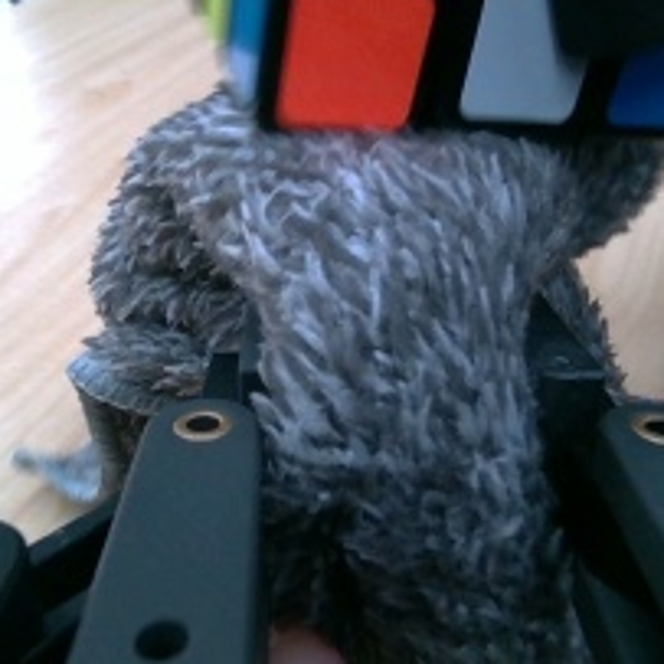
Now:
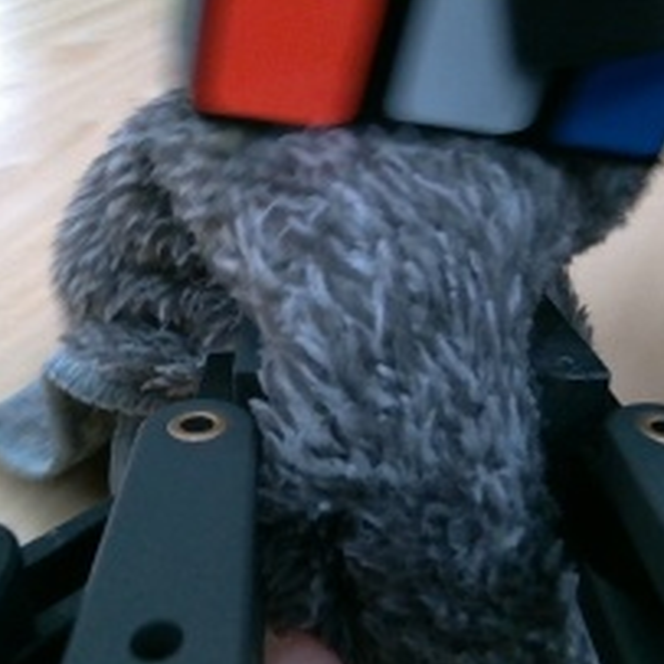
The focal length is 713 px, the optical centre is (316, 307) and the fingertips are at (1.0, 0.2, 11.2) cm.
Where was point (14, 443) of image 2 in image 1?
[79, 476]
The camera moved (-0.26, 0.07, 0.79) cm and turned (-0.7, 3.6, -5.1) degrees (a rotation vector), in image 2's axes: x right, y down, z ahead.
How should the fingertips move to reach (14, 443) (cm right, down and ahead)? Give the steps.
In image 1: (79, 476)
Lens distortion: small
Corrected for the turn = (79, 476) rotated by (0.7, -3.6, 5.1) degrees = (15, 447)
Shift in y = 447 − 443 = 4 px, too small to triangulate
Depth by eye ≈ 18.7 cm
Right of the camera = (x − centre x) × depth / focal length = (14 − 316) × 18.7 / 713 = -7.9 cm
Down from the camera = (y − centre y) × depth / focal length = (443 − 307) × 18.7 / 713 = 3.6 cm
From the fingertips = (right, down, depth) − fingertips = (-7.9, 3.6, 18.7) − (1.0, 0.2, 11.2) = (-8.9, 3.4, 7.5) cm
Between the fingers? no
